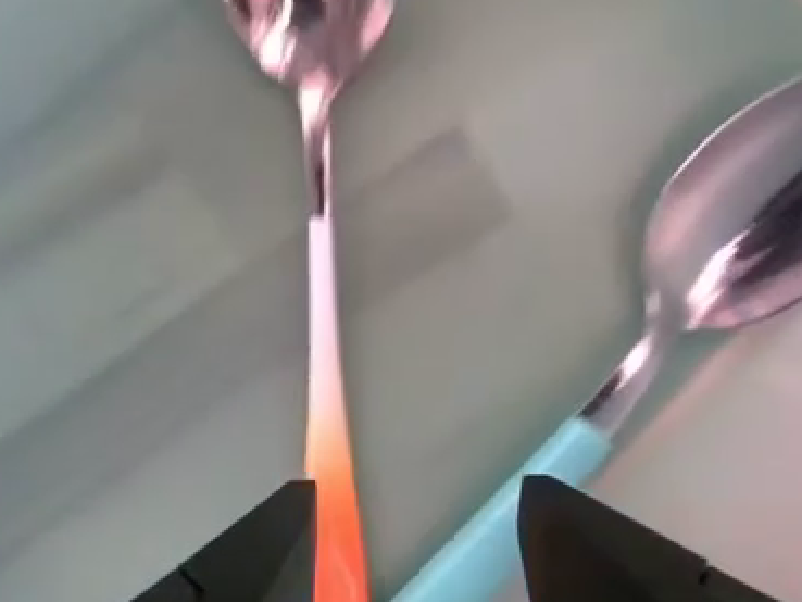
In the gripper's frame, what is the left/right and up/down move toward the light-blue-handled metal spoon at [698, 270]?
right 58 mm; up 29 mm
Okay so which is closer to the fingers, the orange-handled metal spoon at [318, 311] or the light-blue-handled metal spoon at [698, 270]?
orange-handled metal spoon
